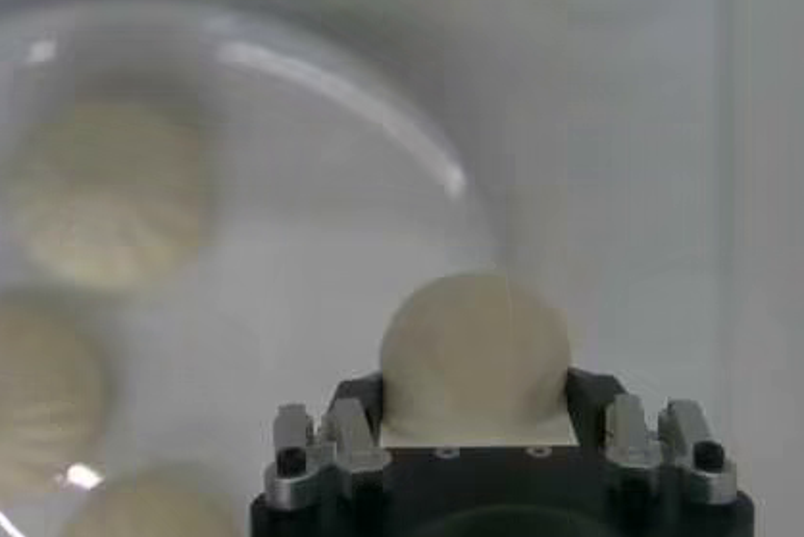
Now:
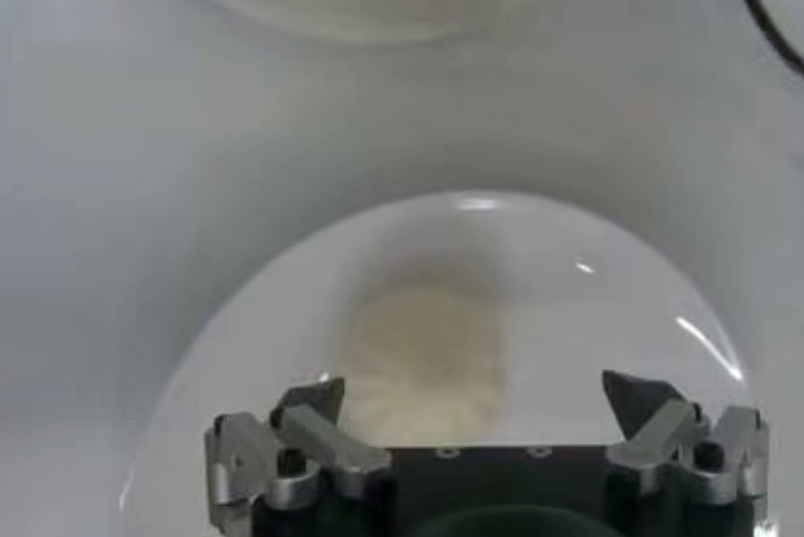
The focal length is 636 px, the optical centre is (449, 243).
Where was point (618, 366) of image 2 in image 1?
[348, 214]
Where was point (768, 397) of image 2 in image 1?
[523, 264]
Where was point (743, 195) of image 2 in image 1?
[507, 53]
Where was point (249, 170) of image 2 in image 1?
out of view
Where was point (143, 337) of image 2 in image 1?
out of view
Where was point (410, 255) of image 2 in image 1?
[101, 69]
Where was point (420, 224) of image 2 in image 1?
[111, 35]
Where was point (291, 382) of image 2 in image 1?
out of view
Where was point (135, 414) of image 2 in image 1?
out of view
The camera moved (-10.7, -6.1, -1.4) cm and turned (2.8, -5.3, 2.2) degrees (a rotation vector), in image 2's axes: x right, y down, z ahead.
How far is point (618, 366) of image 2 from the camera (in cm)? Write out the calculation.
Same point in image 1: (348, 214)
Lens distortion: small
Corrected for the turn = (348, 214) rotated by (-2.8, 5.3, -2.2) degrees = (407, 248)
Shift in x = 407 - 618 = -211 px
Pixels from centre = 407 - 449 = -42 px
Depth = (focal length × move right - pixels from centre × move ahead) / shift = (636 × (-10.7) - (-42) × (-1.4)) / (-211) = (-6805.2 - 58.8) / (-211) = -6864 / (-211) = 32.5 cm
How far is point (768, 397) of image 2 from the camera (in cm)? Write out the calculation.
Same point in image 1: (523, 264)
Lens distortion: small
Corrected for the turn = (523, 264) rotated by (-2.8, 5.3, -2.2) degrees = (585, 292)
Shift in x = 585 - 768 = -183 px
Pixels from centre = 585 - 449 = 136 px
Depth = (focal length × move right - pixels from centre × move ahead) / shift = (636 × (-10.7) - 136 × (-1.4)) / (-183) = (-6805.2 - (-190.4)) / (-183) = -6614.8 / (-183) = 36.1 cm
